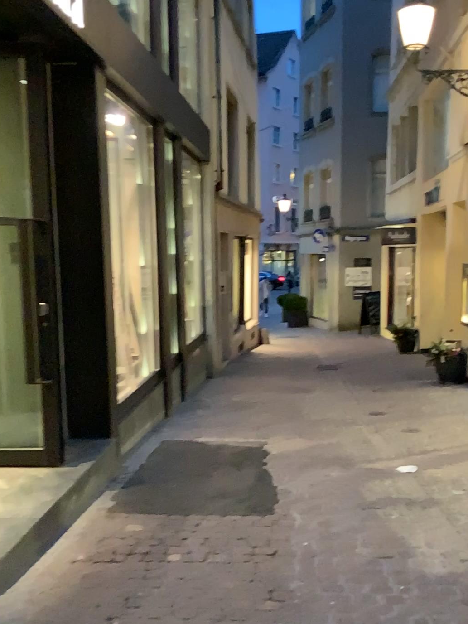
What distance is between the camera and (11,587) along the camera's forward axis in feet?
10.1

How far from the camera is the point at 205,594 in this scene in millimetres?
3069

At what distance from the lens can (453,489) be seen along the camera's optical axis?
4.61 metres

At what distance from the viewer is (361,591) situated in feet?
10.2

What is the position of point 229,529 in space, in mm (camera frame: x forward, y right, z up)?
(3901, -27, -1195)

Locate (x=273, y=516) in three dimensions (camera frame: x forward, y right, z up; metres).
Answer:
(4.14, 0.23, -1.19)

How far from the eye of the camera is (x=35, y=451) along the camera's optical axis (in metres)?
4.73

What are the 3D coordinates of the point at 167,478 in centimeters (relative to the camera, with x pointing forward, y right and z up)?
(488, -45, -114)

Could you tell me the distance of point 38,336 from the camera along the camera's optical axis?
15.0 ft

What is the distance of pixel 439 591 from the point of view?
122 inches

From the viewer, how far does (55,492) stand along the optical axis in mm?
4137

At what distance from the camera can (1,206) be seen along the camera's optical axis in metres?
4.57
